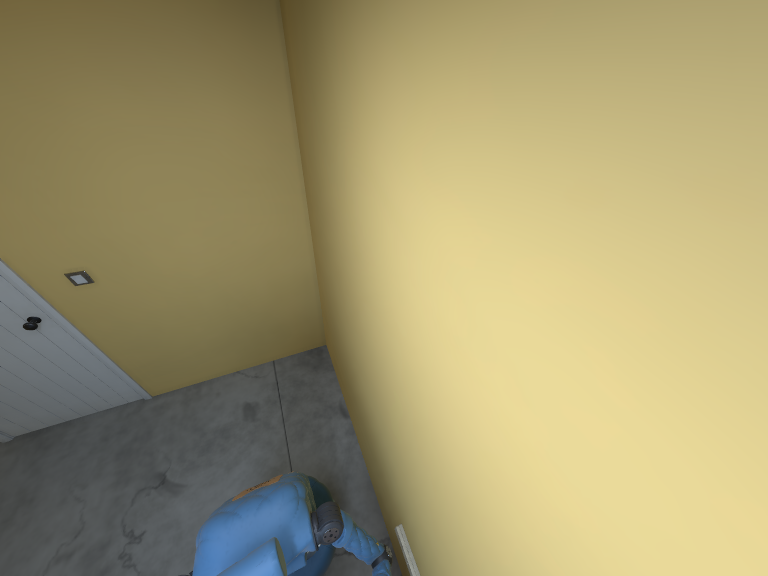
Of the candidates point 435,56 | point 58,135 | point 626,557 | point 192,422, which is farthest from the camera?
point 192,422

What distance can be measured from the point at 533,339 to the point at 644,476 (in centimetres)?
13.9

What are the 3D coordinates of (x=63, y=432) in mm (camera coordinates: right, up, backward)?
(-2373, -1070, -2060)

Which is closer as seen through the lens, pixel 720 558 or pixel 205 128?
pixel 720 558

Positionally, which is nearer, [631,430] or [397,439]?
[631,430]

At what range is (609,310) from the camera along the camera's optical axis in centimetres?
23.3

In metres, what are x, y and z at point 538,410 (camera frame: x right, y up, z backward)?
(0.185, -0.147, -0.333)

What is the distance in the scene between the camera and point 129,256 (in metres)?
1.533

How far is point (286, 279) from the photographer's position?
80.84 inches

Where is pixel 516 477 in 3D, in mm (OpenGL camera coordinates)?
(192, -274, -403)

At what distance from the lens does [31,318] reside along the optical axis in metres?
1.538

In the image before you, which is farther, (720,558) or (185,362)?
(185,362)

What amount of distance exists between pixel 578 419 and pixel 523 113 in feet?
1.010

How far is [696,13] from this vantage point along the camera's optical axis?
0.508ft

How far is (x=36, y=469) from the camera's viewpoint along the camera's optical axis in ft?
6.197

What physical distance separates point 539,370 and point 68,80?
5.862 feet

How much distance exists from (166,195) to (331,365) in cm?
179.0

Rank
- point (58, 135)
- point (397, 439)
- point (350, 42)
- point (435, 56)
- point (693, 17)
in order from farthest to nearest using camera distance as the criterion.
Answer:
point (58, 135)
point (397, 439)
point (350, 42)
point (435, 56)
point (693, 17)

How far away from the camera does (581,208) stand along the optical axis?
9.24 inches

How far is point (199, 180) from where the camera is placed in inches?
56.31

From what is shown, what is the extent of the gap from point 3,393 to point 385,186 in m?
2.828

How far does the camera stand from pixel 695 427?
0.197m

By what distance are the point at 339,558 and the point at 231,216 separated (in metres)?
2.124
